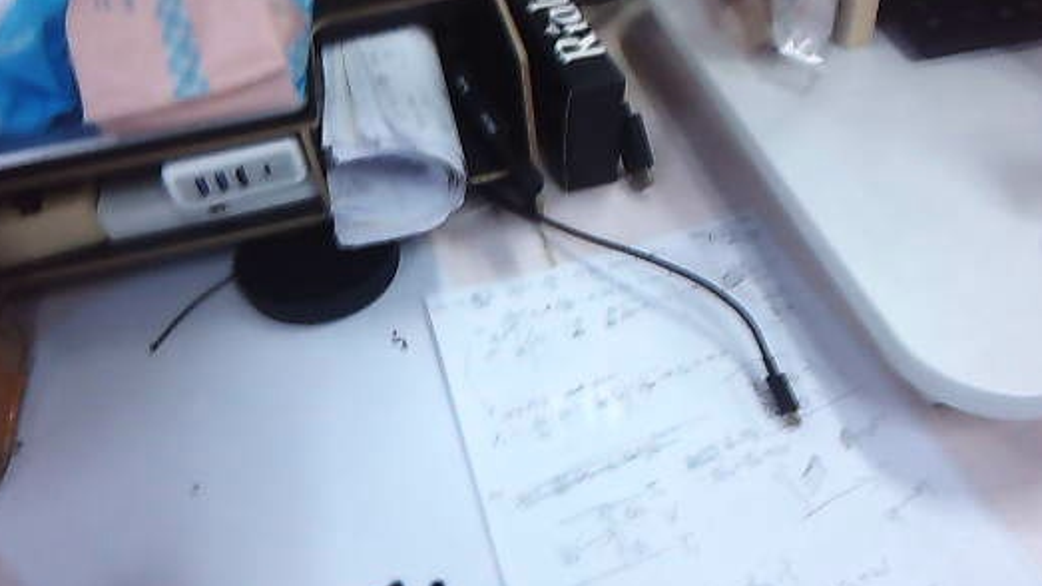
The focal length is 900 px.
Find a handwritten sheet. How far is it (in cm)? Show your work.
Pixel: (710, 563)
Opposite edges: (500, 568), (939, 450)
Size in the image = √((939 - 500)² + (568 - 450)²) = 455 px
True size ≈ 21.3 cm
Distance from the camera = focal length × true size / size in the image = 900 × 21.3 / 455 = 42.1 cm
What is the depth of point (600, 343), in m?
0.499
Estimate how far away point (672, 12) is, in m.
0.635
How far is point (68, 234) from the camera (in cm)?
52.9
